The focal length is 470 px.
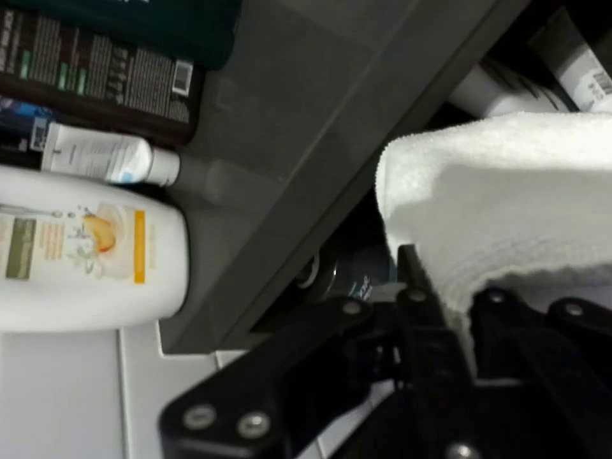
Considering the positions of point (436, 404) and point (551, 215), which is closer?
point (436, 404)

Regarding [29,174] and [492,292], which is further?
[29,174]

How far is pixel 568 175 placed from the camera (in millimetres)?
130

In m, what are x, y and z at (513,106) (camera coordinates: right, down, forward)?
(0.158, -0.094, 0.344)

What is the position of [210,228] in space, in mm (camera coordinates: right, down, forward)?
(-66, -1, 333)

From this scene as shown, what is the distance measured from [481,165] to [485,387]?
0.241 feet

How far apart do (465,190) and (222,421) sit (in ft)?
0.323

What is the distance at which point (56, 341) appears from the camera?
13.02 inches

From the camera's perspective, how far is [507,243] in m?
0.128

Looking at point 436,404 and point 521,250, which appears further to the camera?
point 521,250

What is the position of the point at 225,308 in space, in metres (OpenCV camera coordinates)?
(-0.056, 0.056, 0.337)

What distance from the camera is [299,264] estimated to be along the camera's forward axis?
32.5 cm

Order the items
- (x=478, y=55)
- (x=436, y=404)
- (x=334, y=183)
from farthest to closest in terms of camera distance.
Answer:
(x=334, y=183) > (x=478, y=55) > (x=436, y=404)

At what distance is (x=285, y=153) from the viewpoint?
26.9 centimetres

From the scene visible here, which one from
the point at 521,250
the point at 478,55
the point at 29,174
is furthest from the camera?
the point at 29,174

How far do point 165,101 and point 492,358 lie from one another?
0.321 m

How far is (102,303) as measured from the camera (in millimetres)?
312

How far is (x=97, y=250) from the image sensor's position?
318mm

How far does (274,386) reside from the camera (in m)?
0.093

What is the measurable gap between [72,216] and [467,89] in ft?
0.924

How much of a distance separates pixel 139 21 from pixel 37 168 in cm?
13.4

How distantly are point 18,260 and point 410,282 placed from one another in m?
0.253

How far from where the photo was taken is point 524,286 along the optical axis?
0.129m
